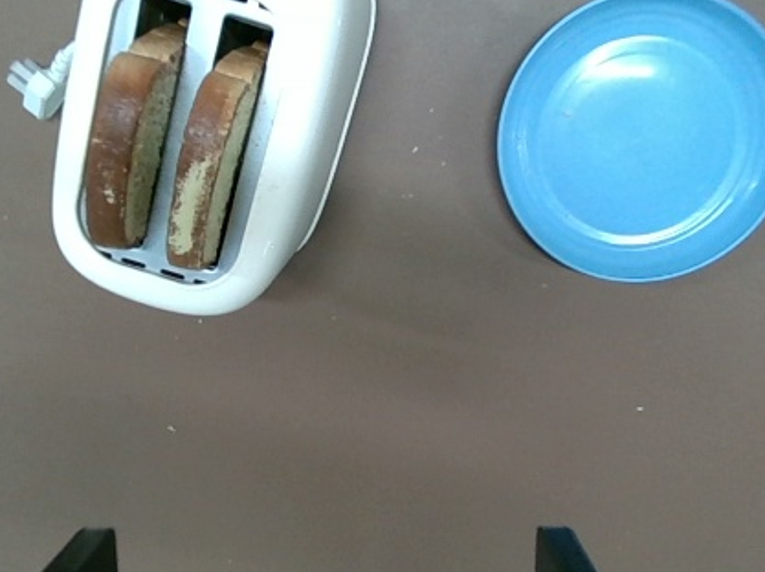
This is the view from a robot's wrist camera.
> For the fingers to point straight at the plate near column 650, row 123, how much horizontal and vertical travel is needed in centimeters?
20 cm to the right, 14 cm up.
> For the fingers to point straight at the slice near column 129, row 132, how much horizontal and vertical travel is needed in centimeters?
10 cm to the left, 11 cm up.
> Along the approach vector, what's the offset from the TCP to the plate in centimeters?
34 cm.
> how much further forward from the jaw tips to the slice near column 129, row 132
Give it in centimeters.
16 cm.
